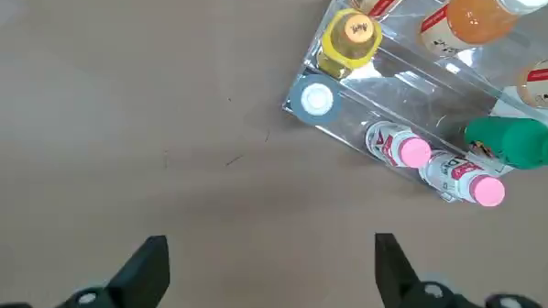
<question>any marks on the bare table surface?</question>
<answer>Yes, there are a few small dark scratches or specks on it.</answer>
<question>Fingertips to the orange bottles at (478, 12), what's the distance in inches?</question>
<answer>11.0in</answer>
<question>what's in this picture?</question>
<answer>A clear plastic bin holding several small bottles sits on a brownish-grey surface, with two black gripper fingers at the bottom edge.</answer>
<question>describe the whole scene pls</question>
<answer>A transparent divided container in the upper right holds small bottles with pink, green, yellow, blue-grey and other colored parts. The rest of the brownish-grey tabletop is mostly empty. Two black gripper jaws poke in from the bottom of the frame.</answer>
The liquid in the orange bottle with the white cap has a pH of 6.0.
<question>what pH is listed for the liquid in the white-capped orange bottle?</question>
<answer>Its pH is given as 6.0.</answer>
